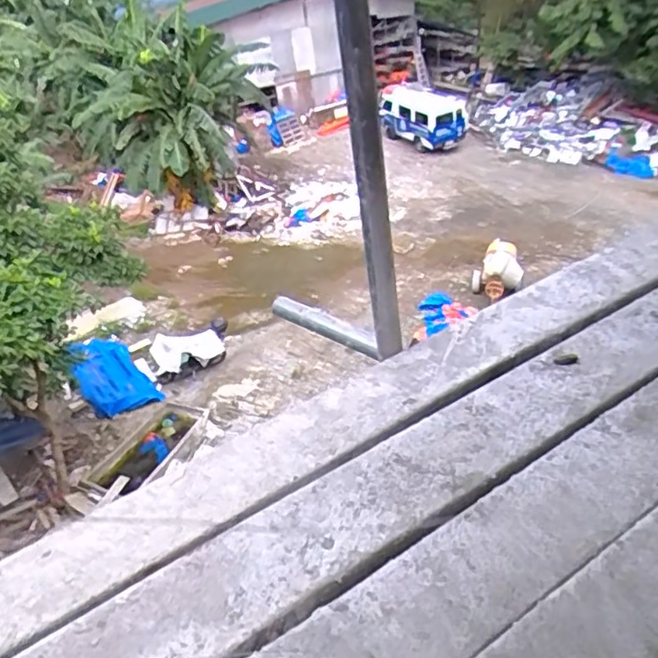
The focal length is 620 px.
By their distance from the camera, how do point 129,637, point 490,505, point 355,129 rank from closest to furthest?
point 129,637
point 490,505
point 355,129

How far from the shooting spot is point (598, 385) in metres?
1.025

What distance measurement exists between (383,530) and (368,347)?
1.775 ft

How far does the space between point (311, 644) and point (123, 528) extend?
12.91 inches

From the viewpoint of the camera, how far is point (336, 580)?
0.771m

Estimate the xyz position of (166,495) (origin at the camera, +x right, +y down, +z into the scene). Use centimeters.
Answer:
(-24.2, 24.8, 92.5)

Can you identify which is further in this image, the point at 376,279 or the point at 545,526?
the point at 376,279

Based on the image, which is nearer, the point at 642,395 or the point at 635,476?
the point at 635,476

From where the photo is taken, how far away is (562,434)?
943 mm

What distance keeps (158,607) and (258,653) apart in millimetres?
145

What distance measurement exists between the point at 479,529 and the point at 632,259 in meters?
0.850

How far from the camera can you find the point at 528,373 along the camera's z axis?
1.058 meters

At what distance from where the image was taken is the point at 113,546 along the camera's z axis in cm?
85.6

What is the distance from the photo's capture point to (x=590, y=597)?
0.726m

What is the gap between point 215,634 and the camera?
0.740 metres

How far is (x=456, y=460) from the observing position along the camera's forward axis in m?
0.910

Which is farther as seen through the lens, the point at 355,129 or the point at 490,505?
the point at 355,129

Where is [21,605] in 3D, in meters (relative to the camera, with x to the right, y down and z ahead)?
(-0.395, 0.355, 0.798)

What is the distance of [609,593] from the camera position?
2.390 feet

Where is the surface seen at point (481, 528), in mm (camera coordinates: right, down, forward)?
(202, 265, 825)

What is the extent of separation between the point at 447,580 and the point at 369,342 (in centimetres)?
60.8

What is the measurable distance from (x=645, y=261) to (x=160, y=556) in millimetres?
1187

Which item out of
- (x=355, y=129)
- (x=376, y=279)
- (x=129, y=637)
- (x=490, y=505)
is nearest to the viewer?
(x=129, y=637)
